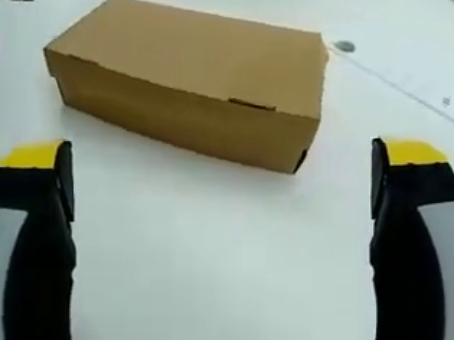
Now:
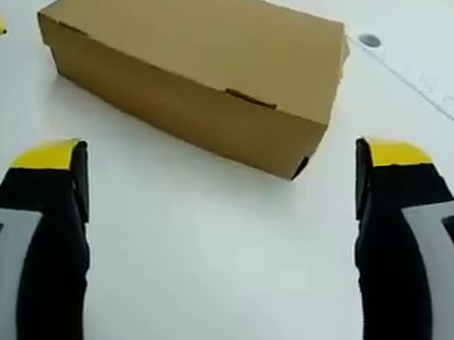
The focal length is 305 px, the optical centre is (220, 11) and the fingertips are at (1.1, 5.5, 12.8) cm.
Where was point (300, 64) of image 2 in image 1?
[288, 71]
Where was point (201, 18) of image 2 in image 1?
[195, 40]
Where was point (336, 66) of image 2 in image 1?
[319, 71]
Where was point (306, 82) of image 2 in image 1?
[294, 86]
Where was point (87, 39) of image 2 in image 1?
[92, 67]
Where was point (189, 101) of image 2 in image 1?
[191, 114]
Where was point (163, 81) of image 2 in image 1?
[166, 98]
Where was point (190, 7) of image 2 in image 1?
[184, 32]
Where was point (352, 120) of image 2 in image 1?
[338, 116]
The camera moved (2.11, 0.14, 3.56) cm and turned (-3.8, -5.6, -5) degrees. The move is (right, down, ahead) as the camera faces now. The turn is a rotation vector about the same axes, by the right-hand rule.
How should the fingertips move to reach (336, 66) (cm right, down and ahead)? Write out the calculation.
Match in image 1: (319, 71)
Lens distortion: too large to triangulate
Depth ~ 24.9 cm
Right of the camera ~ 10.1 cm
Down from the camera ~ 4.9 cm
From the fingertips = (right, down, depth) - fingertips = (10.1, 4.9, 24.9) - (1.1, 5.5, 12.8) = (9.0, -0.6, 12.1) cm
Is that point where the fingertips would close? no
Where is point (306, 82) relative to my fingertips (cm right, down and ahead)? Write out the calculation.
Match in image 1: (294, 86)
Lens distortion: small
Without the rotation = (294, 86) rotated by (3.8, 5.6, 5) degrees = (319, 74)
Parallax in x = 319 - 306 = 13 px
Pixels from centre = 319 - 220 = 99 px
Depth = (focal length * move right - pixels from centre * move ahead) / parallax = (305 * 2.11 - 99 * 3.56) / 13 = (643.55 - 352.44) / 13 = 291.11 / 13 = 22.4 cm
Right of the camera ~ 6.7 cm
Down from the camera ~ 5.6 cm
From the fingertips = (right, down, depth) - fingertips = (6.7, 5.6, 22.4) - (1.1, 5.5, 12.8) = (5.6, 0.1, 9.6) cm
Is that point where the fingertips would close? no
